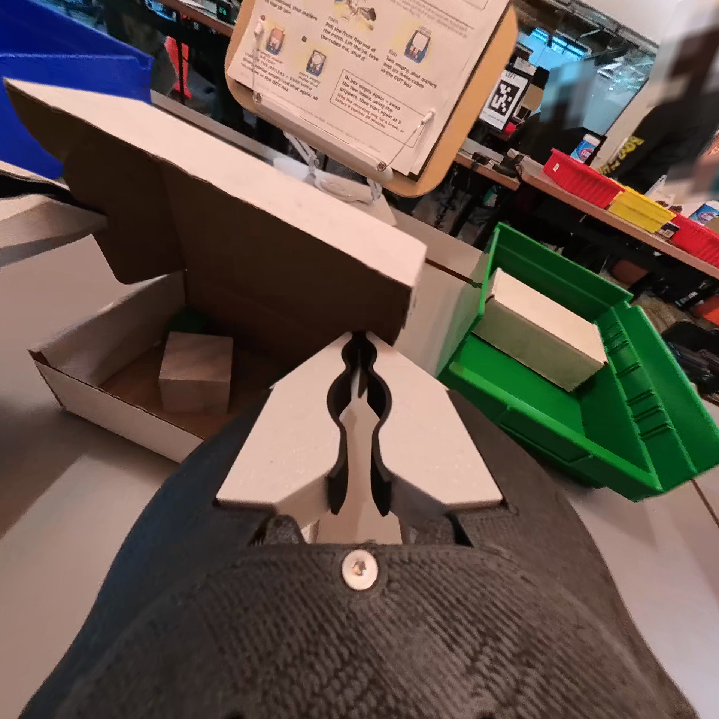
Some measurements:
Find which of point x=167, y=362 and point x=492, y=369 lies farther from the camera.
A) point x=167, y=362
B) point x=492, y=369
Answer:
B
Distance of point x=306, y=412 relative to point x=579, y=41?
A) 1451.9 cm
B) 746.3 cm
C) 2824.9 cm
Answer:
B
Length of the straight line joining point x=530, y=601 and point x=167, y=362?
A) 30.6 cm
B) 20.1 cm
C) 46.5 cm
Answer:
B
